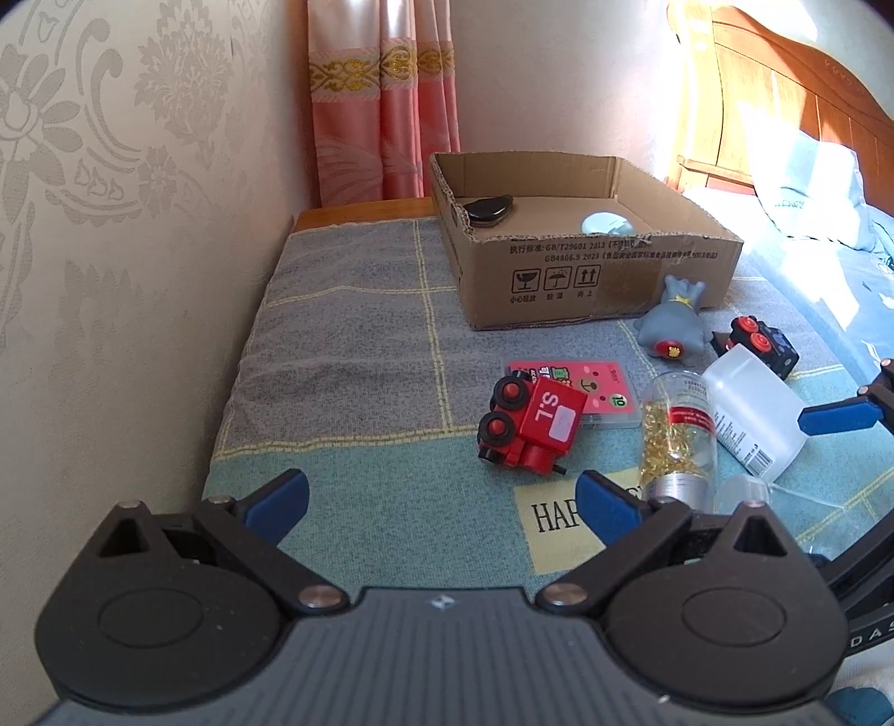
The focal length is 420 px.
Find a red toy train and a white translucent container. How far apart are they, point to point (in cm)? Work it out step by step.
Red toy train: at (529, 427), depth ≈ 21.1 cm
White translucent container: at (755, 409), depth ≈ 20.1 cm
Offset in the image plane ≈ 14.7 cm
Depth offset = 21.1 - 20.1 = 1.0 cm
Straight-line distance = √(offset in the image plane² + depth offset²) = √(14.7² + 1.0²) = 14.7 cm
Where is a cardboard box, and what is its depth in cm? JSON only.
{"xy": [532, 268], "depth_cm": 27.5}
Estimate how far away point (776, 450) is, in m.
0.185
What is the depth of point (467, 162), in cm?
44.4
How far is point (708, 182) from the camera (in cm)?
92.9
